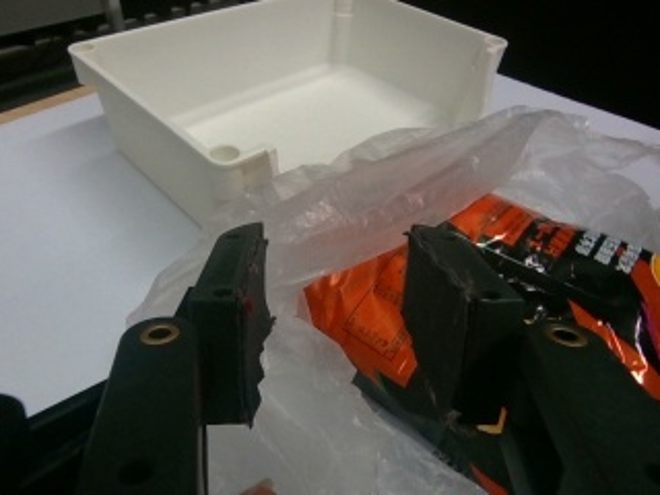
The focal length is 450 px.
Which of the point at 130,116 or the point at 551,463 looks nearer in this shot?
the point at 551,463

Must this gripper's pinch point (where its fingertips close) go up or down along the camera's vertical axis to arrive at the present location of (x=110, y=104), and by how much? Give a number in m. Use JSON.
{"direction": "up", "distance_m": 0.110}

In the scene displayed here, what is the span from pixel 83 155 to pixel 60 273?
0.420 ft

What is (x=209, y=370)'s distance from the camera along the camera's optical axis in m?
0.076

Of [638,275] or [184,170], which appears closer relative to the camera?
[638,275]

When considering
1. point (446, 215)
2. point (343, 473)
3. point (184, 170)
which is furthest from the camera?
point (184, 170)

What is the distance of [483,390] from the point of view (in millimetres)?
79

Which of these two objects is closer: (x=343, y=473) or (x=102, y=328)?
(x=343, y=473)

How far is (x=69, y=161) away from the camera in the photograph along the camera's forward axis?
342mm

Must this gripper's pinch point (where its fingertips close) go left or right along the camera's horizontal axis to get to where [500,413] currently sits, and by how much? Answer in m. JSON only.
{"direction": "right", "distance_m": 0.029}

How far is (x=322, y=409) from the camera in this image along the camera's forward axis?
210 millimetres

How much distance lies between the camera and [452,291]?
80mm

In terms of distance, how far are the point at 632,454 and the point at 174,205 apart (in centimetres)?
30.9

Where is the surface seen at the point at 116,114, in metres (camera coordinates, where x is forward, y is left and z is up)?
(0.310, 0.153, 0.096)

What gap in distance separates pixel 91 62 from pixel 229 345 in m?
0.297

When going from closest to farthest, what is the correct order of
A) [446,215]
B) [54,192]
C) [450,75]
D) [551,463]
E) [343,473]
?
[551,463] → [343,473] → [446,215] → [54,192] → [450,75]

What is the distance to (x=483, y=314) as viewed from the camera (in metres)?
0.074

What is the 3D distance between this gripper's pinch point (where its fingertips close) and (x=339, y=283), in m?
0.098

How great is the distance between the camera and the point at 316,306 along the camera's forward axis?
214 millimetres

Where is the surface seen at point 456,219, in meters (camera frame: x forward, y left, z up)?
(0.232, -0.064, 0.014)

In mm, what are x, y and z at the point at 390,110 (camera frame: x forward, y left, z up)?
(445, -59, 135)

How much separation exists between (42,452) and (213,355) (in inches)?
1.10

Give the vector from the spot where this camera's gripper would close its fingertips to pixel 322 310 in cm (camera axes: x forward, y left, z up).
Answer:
(9.8, 0.4, -2.2)

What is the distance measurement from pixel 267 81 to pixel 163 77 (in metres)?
0.113

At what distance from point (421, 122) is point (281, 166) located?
0.503 ft

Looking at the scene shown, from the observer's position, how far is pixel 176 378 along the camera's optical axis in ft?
0.198

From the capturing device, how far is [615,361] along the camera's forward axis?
66 mm
